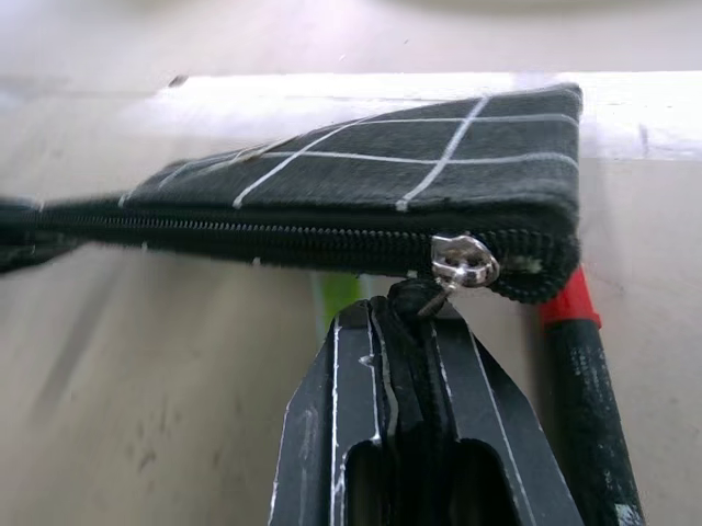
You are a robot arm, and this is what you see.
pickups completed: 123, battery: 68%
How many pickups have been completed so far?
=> 123 pickups have been completed so far.
Give the 3D distance separating the surface at (x=507, y=452) and the red marker at (x=576, y=352). Round it. Reply in plain English.
=> The surface at (x=507, y=452) and the red marker at (x=576, y=352) sit about 0.08 m from each other.
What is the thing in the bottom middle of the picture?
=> black gripper jaws
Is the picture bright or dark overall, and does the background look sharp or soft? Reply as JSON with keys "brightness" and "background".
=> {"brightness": "bright", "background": "soft"}
In terms of distance from the camera, does the surface at (x=396, y=274) exceed the red marker at (x=576, y=352)? Return a boolean.
=> False
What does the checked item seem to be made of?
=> It seems to be made of woven fabric.
I want to know how far the surface at (x=332, y=164) is from the silver zipper slider at (x=464, y=260). Round it. Reply in plain English.
=> In the real scene, the surface at (x=332, y=164) and the silver zipper slider at (x=464, y=260) are separated by 0.05 m, point to point.
